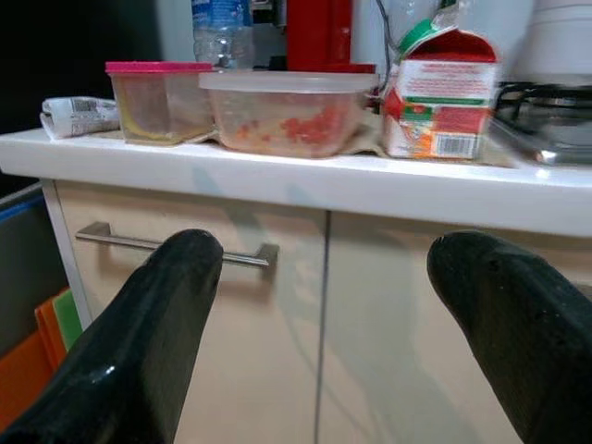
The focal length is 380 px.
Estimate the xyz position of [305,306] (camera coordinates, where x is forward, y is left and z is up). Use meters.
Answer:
(0.369, -0.010, -0.087)

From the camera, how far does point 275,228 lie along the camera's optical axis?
342 mm

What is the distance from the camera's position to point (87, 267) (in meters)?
0.429

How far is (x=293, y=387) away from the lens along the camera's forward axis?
418mm

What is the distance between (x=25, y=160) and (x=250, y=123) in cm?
25.3

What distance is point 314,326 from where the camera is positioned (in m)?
0.376

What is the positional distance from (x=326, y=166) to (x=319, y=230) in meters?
0.064

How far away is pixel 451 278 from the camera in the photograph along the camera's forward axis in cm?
9.3

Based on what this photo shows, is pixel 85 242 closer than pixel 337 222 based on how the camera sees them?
No

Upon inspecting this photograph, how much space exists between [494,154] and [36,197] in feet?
1.500

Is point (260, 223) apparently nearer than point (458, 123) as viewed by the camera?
No

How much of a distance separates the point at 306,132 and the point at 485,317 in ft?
0.771

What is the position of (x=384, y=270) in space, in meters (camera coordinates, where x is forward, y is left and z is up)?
(0.327, -0.077, -0.045)

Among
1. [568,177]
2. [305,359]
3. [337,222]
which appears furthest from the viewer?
[305,359]

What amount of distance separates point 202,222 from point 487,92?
26.4 centimetres

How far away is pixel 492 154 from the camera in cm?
30.0

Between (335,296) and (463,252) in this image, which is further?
(335,296)

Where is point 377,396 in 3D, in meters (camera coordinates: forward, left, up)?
(0.386, -0.085, -0.184)

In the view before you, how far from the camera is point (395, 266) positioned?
32.2 centimetres

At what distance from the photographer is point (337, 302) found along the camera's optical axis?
355mm

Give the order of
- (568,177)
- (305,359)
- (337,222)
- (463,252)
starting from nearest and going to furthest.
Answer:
(463,252) → (568,177) → (337,222) → (305,359)

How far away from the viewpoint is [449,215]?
0.915 feet

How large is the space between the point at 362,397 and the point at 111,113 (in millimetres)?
390
